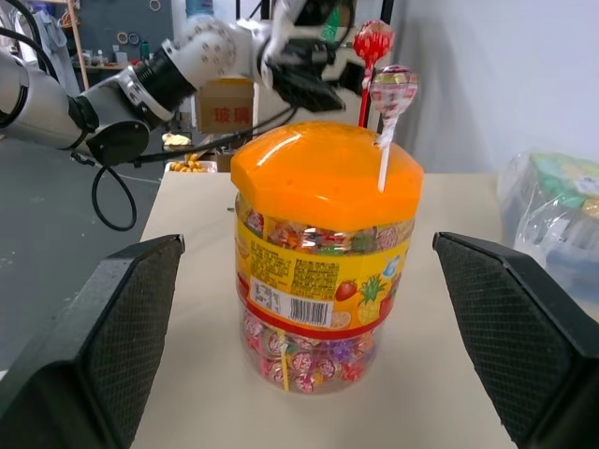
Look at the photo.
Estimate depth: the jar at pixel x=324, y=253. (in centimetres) ~22.0 cm
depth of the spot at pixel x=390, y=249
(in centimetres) ~23.3 cm
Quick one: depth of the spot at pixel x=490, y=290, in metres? ~0.075 m
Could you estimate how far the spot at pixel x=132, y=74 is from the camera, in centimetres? ~36.7 cm
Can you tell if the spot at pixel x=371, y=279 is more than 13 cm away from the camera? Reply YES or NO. YES
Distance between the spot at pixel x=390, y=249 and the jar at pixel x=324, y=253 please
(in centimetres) ~4.5 cm
